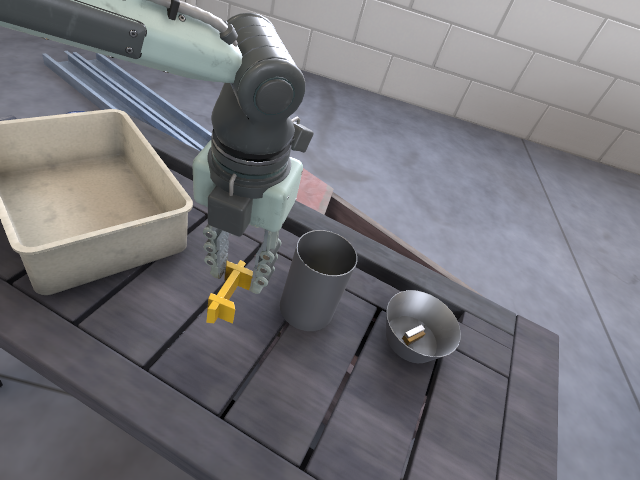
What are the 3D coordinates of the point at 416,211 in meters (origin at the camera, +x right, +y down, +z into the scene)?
(0.381, -0.112, 1.642)

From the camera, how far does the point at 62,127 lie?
0.650 metres

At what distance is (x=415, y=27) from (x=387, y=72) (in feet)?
0.856

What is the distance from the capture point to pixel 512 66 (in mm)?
2176

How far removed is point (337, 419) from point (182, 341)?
215mm

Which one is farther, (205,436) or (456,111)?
(456,111)

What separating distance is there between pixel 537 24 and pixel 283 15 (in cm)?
126.8

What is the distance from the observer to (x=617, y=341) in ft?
4.566

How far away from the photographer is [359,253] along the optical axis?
2.361 feet

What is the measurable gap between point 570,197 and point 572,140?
1.772 feet

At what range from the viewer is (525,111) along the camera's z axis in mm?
2319

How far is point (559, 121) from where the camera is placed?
91.62 inches

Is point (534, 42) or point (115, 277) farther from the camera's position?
point (534, 42)

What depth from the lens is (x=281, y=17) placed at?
2.187 metres

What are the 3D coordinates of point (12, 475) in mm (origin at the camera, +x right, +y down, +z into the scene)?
(-553, 424, 749)

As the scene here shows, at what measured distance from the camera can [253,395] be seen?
0.498 metres

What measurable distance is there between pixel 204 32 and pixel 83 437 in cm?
86.4

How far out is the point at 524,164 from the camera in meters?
2.187

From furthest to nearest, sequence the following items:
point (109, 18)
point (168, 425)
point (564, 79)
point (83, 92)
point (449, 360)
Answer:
point (564, 79) → point (83, 92) → point (449, 360) → point (168, 425) → point (109, 18)

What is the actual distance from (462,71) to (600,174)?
38.46 inches

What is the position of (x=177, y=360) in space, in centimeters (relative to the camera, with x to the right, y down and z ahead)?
(-17.3, 14.6, 50.6)

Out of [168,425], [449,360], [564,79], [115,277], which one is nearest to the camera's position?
[168,425]

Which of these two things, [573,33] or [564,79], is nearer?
[573,33]
